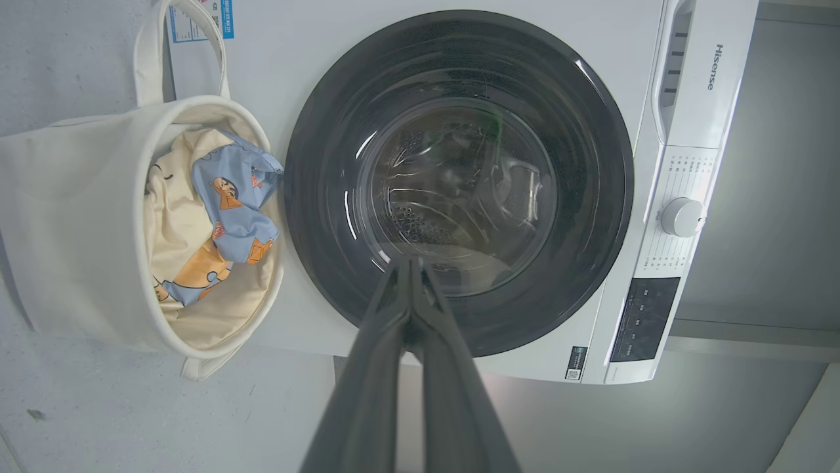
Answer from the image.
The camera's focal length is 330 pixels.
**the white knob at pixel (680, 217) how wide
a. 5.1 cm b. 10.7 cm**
a. 5.1 cm

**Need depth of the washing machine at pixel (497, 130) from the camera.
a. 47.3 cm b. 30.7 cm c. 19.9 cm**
a. 47.3 cm

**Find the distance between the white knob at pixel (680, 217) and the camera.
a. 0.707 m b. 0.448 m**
b. 0.448 m

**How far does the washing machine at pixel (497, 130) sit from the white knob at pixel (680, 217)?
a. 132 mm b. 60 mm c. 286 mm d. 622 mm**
c. 286 mm

